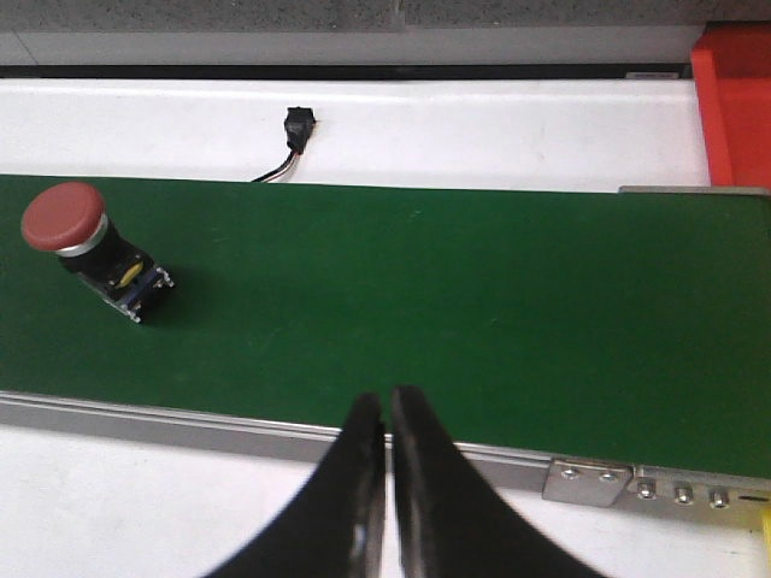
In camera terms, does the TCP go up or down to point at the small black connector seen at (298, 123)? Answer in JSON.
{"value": "up"}
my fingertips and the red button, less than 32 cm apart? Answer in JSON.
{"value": true}
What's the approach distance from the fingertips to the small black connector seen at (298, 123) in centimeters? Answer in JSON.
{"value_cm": 38.9}
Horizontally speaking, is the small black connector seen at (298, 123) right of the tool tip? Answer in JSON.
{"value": false}
